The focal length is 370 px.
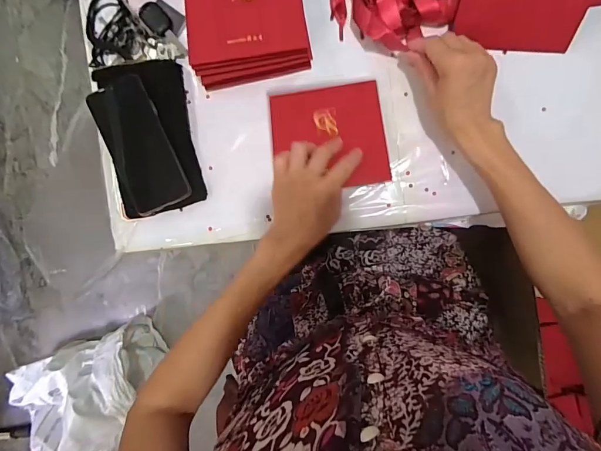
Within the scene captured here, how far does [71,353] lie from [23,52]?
111.0 cm

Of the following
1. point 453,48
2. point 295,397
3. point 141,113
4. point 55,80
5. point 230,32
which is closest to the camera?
point 295,397

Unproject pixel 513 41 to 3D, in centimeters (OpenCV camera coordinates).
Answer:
(26.1, -22.6, 45.0)

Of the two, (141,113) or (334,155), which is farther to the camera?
(141,113)

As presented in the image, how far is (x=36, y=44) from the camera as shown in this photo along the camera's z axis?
134.6 cm

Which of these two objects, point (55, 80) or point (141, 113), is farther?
point (55, 80)

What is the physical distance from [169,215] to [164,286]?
0.96 metres

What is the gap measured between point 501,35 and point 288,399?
473mm

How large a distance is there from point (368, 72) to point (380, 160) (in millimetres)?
122

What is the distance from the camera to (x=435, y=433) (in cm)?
22.9

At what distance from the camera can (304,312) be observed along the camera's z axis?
49.0 centimetres

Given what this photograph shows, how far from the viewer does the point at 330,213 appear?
1.358ft

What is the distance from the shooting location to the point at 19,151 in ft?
4.47

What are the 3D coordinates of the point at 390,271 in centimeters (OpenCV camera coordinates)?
(13.8, 6.9, 55.9)

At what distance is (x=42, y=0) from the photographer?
1.31m

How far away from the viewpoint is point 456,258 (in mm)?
568

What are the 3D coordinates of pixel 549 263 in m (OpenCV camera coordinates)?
(0.256, 0.039, 0.377)

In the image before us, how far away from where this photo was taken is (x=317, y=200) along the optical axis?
39.2 centimetres

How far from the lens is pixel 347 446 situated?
22.8 cm

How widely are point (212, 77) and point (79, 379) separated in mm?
1177

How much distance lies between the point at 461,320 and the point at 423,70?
311 millimetres

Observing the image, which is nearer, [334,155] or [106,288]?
[334,155]

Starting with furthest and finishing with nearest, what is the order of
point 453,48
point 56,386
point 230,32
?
1. point 56,386
2. point 230,32
3. point 453,48
